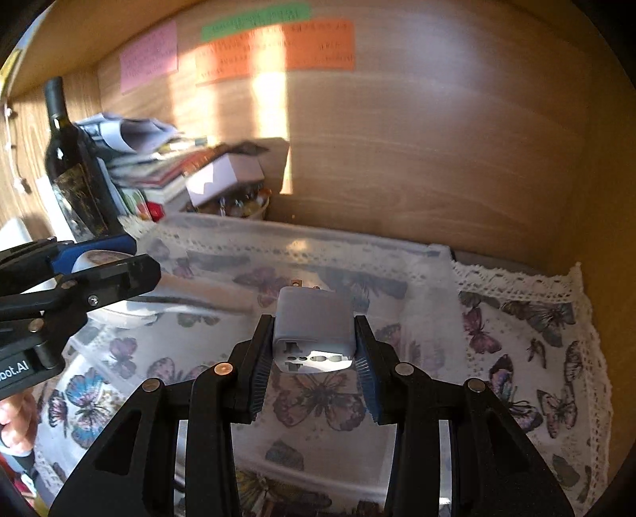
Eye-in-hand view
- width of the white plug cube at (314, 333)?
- 3.3 cm
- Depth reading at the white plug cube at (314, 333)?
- 9.4 cm
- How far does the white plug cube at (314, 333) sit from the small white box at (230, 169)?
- 20.8 cm
